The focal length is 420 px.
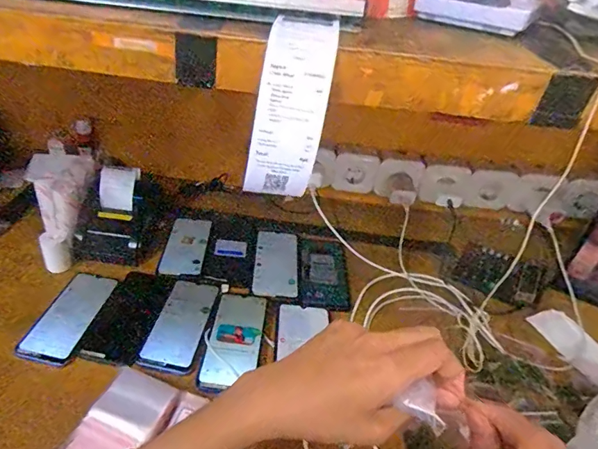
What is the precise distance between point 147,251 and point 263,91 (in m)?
0.42

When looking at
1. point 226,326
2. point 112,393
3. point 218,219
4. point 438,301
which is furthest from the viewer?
point 218,219

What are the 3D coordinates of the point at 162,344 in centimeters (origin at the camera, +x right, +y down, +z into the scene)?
(-18.3, 15.9, 54.0)

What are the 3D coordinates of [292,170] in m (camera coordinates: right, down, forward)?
(-0.007, -0.047, 0.374)

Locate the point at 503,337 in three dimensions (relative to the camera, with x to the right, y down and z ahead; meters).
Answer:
(0.290, 0.164, 0.654)

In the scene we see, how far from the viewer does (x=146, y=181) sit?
728 mm

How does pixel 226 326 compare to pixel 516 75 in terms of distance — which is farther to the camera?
pixel 226 326

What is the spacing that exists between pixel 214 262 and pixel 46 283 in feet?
0.87

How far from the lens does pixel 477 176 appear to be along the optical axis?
0.83 metres

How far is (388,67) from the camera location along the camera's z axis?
1.173 ft

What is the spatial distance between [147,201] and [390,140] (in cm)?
45.2

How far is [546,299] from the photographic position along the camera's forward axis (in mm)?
735

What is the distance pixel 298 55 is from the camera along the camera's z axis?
0.35 m

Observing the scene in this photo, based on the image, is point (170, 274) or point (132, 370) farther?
point (170, 274)

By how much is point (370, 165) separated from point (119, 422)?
606 mm

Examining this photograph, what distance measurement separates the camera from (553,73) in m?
0.37

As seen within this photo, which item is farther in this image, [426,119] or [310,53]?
[426,119]

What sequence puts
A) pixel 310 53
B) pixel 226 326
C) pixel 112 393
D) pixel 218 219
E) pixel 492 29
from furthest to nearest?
1. pixel 218 219
2. pixel 226 326
3. pixel 112 393
4. pixel 492 29
5. pixel 310 53

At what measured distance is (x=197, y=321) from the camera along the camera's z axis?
58.3 cm

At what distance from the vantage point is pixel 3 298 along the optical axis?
0.58 m

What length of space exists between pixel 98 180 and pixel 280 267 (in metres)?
0.34

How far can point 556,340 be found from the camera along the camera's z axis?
671 millimetres

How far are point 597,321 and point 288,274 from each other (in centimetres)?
49.3
